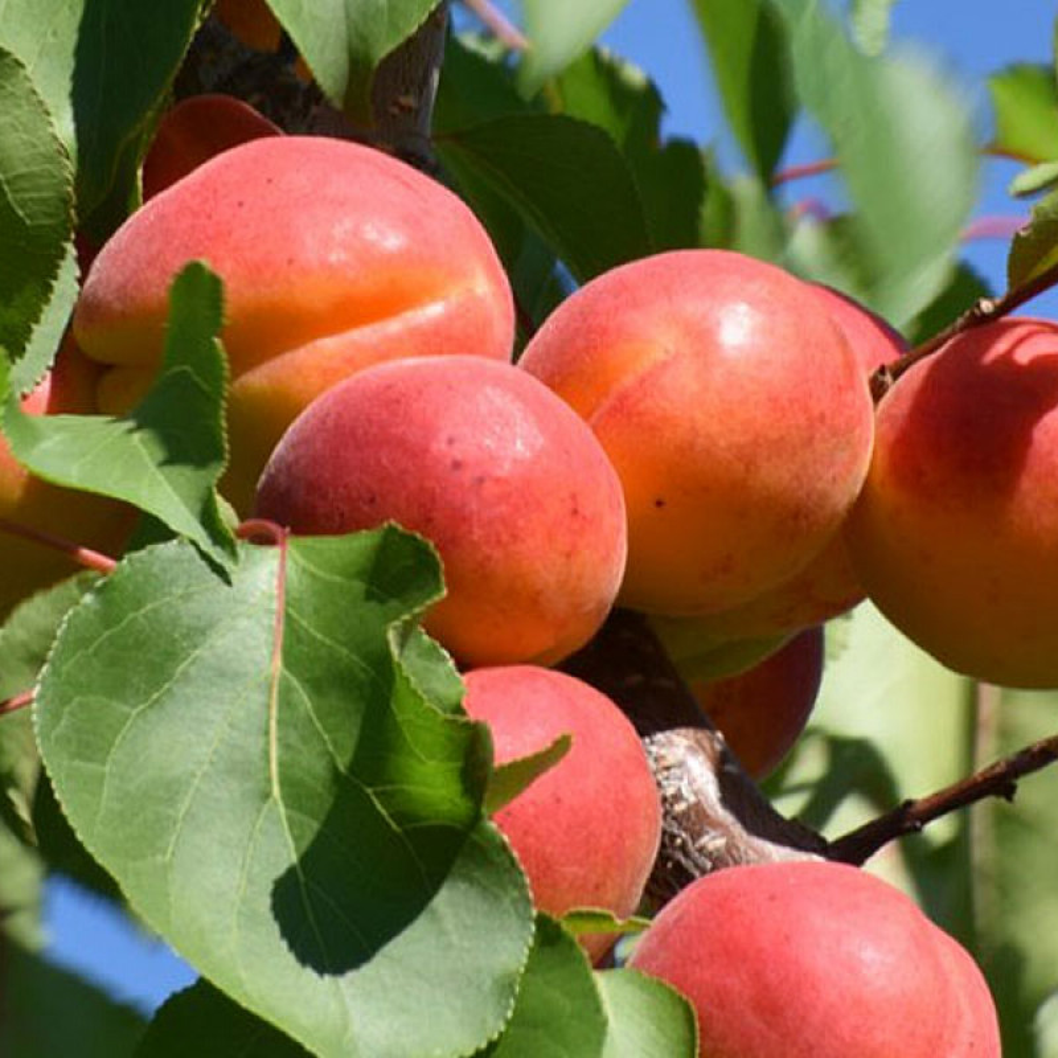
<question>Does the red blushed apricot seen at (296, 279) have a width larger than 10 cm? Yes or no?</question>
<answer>No.</answer>
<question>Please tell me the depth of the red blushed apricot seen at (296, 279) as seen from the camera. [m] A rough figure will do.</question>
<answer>0.44 m.</answer>
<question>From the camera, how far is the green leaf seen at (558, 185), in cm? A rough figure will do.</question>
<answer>54 cm.</answer>
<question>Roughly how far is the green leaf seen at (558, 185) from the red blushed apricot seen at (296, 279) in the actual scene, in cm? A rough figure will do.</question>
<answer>11 cm.</answer>
